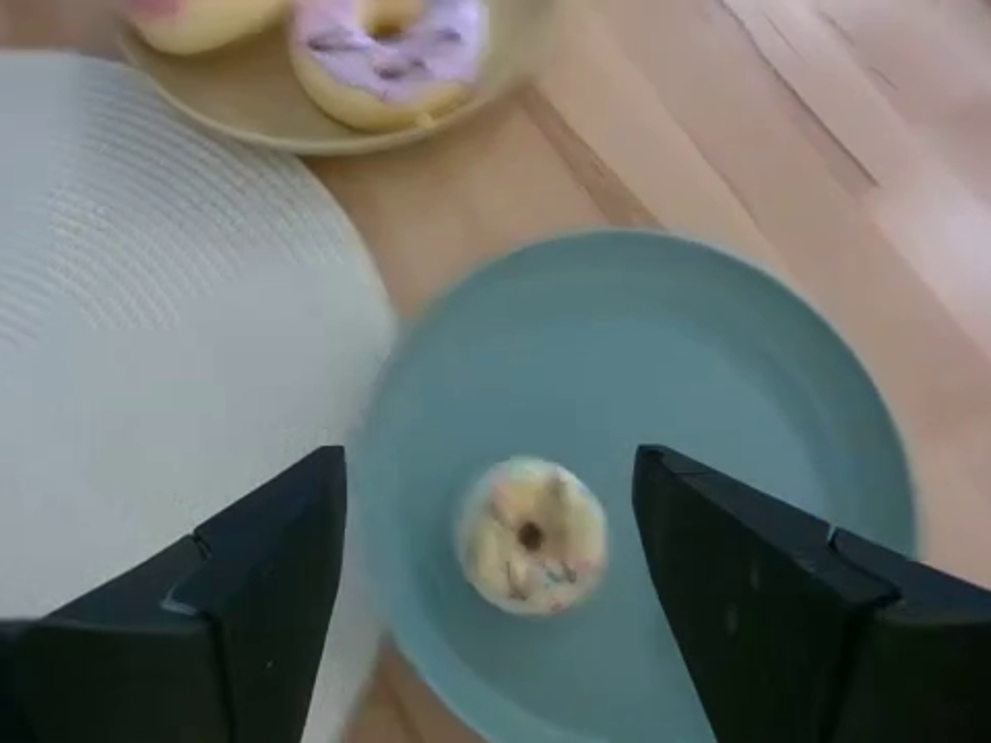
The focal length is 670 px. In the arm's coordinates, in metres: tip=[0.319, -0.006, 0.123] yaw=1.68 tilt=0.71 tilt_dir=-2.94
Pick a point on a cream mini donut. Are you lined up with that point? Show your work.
Cream mini donut: at (533, 533)
Where the gripper would land if it went straight down: (499, 542)
Offset right in the image ≈ 0.010 m
Offset up in the image ≈ 0.003 m
Image right, in the arm's axes = (cos(yaw), sin(yaw)) = (cos(1.68), sin(1.68)) = (-0.109, 0.994)
Image up, in the arm's axes = (-sin(yaw), cos(yaw)) = (-0.994, -0.109)
Move = offset right × image right + offset up × image up = 0.010 × (-0.109, 0.994) + 0.003 × (-0.994, -0.109) = (-0.004, 0.010) m
New position = tip + move = (0.319, -0.006) + (-0.004, 0.010) = (0.315, 0.004) m
Distance to move = √((-0.004)² + 0.010²) = 0.011 m
Lined up (within 0.02 m)? 0.011 < 0.02, so yes
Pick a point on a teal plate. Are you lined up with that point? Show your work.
Teal plate: at (616, 341)
Where the gripper would land if it went straight down: (499, 542)
Offset right in the image ≈ 0.045 m
Offset up in the image ≈ 0.075 m
Image right, in the arm's axes = (cos(yaw), sin(yaw)) = (cos(1.68), sin(1.68)) = (-0.109, 0.994)
Image up, in the arm's axes = (-sin(yaw), cos(yaw)) = (-0.994, -0.109)
Move = offset right × image right + offset up × image up = 0.045 × (-0.109, 0.994) + 0.075 × (-0.994, -0.109) = (-0.079, 0.037) m
New position = tip + move = (0.319, -0.006) + (-0.079, 0.037) = (0.240, 0.031) m
Distance to move = √((-0.079)² + 0.037²) = 0.087 m
Lined up (within 0.02 m)? 0.087 ≥ 0.02, so no
